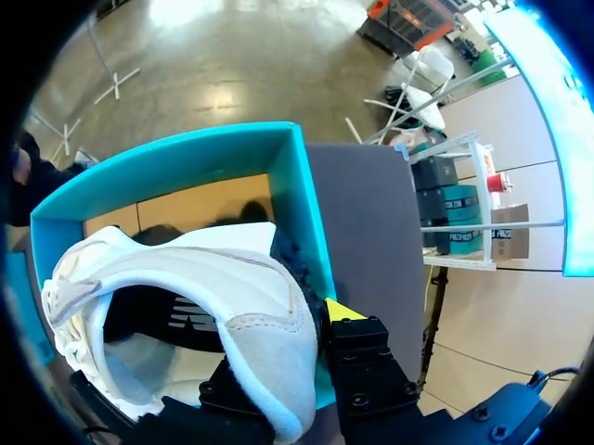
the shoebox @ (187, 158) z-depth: 0.148 m
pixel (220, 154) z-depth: 0.166 m
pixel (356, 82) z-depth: 1.370 m
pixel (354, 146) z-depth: 0.349 m
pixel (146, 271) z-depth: 0.063 m
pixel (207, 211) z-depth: 0.245 m
